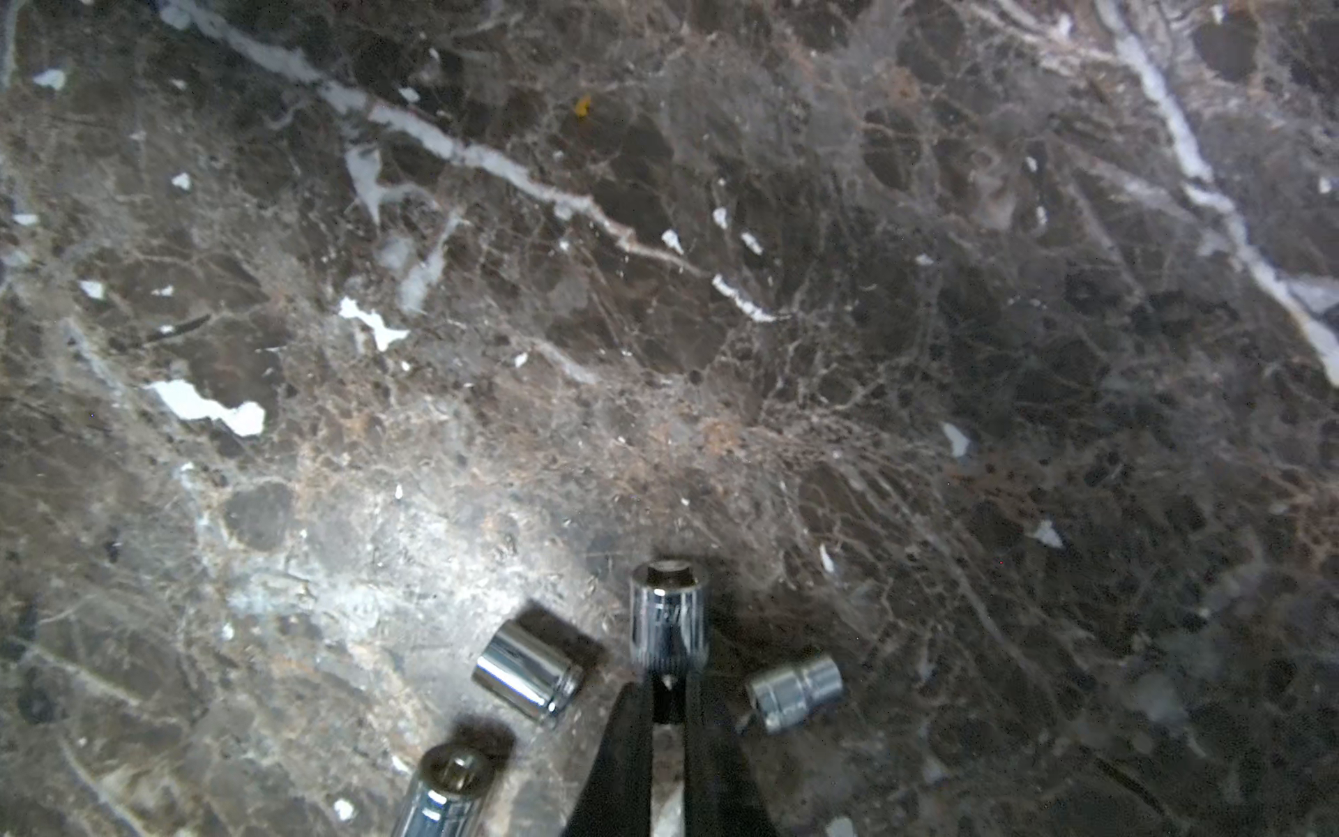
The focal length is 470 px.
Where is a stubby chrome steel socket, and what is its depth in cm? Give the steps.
Pixel: (788, 690)
Opposite edges: (754, 707), (841, 676)
Size in pixels = sqrt((841 - 754)**2 + (707 - 676)**2) = 92 px
Actual size ~ 2.0 cm
Distance = focal length * actual size / size in pixels = 470 * 2.0 / 92 = 10.2 cm
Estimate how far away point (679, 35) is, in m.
0.12
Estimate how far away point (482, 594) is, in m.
0.11
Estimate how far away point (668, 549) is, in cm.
11.1
